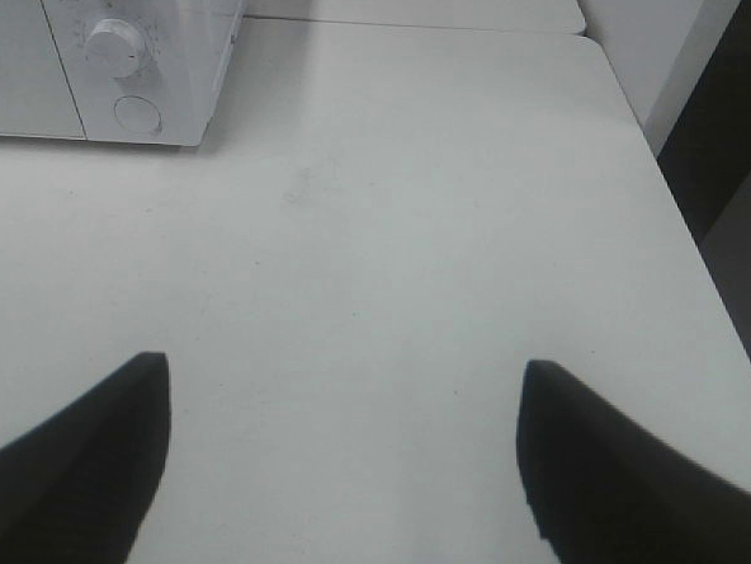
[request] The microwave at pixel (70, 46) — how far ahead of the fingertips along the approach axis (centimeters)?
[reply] Approximately 38.2 centimeters
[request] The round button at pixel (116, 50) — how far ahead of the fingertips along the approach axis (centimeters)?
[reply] Approximately 36.3 centimeters
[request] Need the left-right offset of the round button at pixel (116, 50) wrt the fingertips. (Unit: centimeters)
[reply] Left 15.6 centimeters
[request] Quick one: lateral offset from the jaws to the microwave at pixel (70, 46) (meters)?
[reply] Left 0.195 meters
